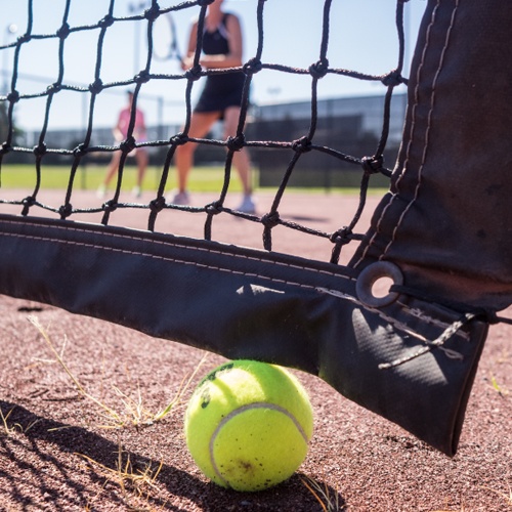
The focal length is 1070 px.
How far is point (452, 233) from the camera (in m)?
0.535
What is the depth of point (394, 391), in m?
0.528
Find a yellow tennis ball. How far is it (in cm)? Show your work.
Position in the image: (249, 425)
Edges: (228, 486), (269, 365)
Span in the image = sqrt((269 - 228)**2 + (486 - 365)**2) = 128 px
Real span ~ 6.7 cm
Distance from the camera = focal length * real span / span in the image = 1070 * 6.7 / 128 = 56.0 cm
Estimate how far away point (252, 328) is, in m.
0.561
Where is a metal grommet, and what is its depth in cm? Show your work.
Position in the image: (373, 279)
Edges: (363, 302), (394, 264)
Span in the image = sqrt((394 - 363)**2 + (302 - 264)**2) = 49 px
Real span ~ 2.5 cm
Distance from the camera = focal length * real span / span in the image = 1070 * 2.5 / 49 = 54.6 cm
